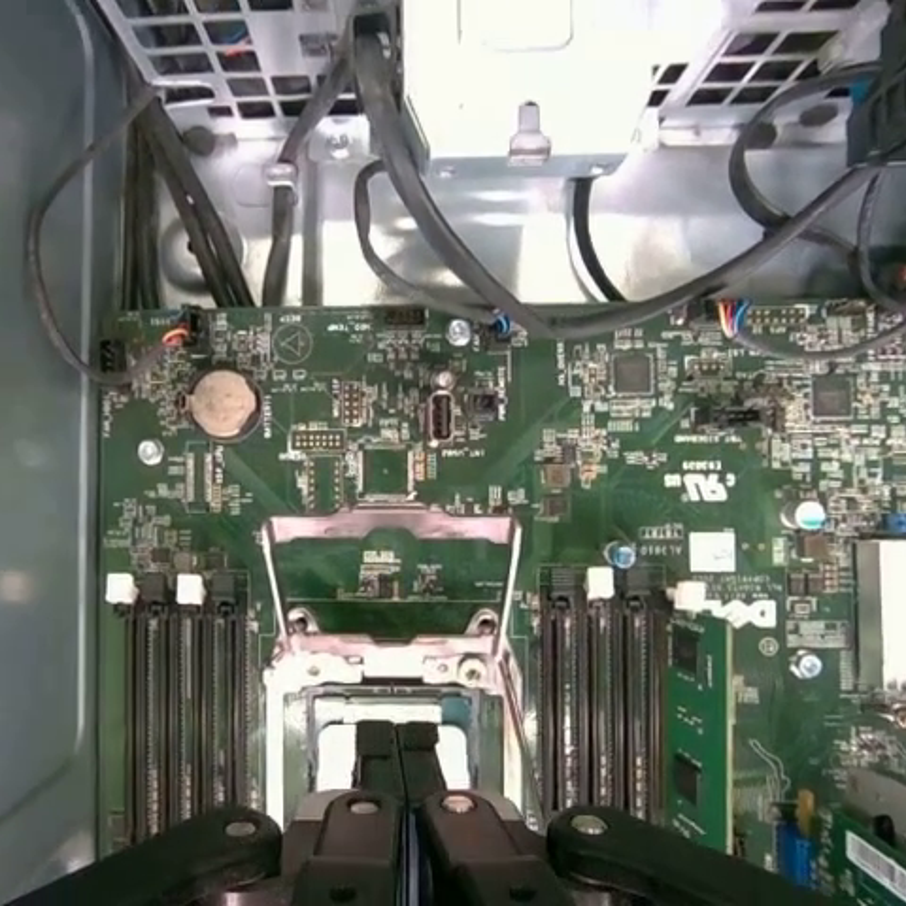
Is the coin cell battery too wide to fit between gripper fingers that open to 5 cm?
=> nope
So if the green motherboard at [604, 474] were to go to where the coin cell battery at [221, 401] is, what's that move in the camera's left/right, up/down and forward/back? Use cm. Use signs: + is right and down and forward.
=> -11.4, -2.2, 0.2
Taking the green motherboard at [604, 474] as the fixed target, in which direction, right or left, must the cpu cover at [329, 527] travel within the frame?
=> right
